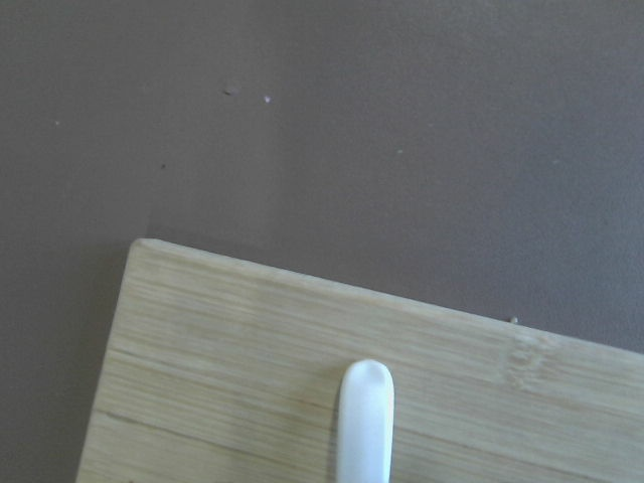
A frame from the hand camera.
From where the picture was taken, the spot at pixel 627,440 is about 15.0 cm away.
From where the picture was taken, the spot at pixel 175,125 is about 18.8 cm away.
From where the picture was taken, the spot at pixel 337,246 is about 17.9 cm away.
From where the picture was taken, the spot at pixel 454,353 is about 15.7 cm away.
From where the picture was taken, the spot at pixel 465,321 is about 15.8 cm away.
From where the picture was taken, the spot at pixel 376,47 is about 18.0 cm away.
